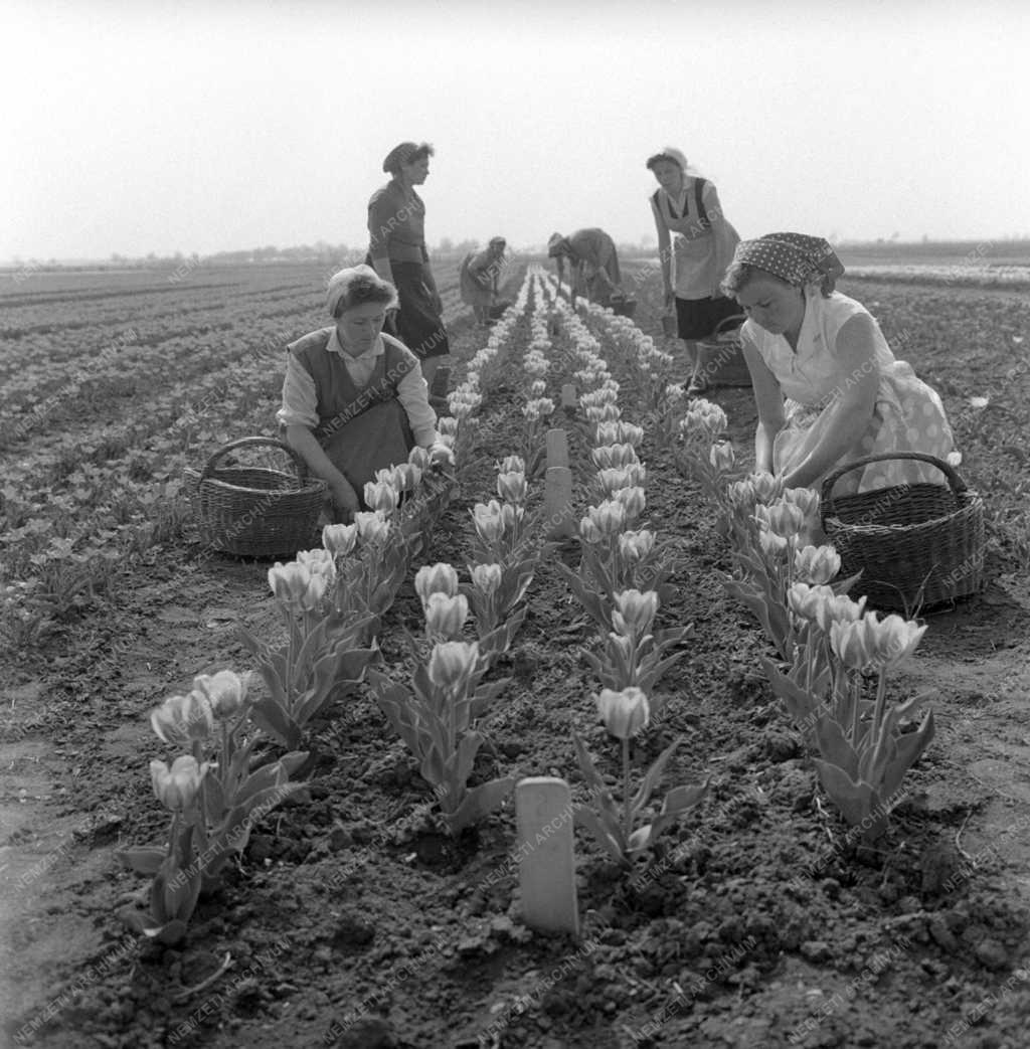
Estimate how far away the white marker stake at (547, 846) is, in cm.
219.7
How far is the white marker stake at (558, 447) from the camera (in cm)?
572.7
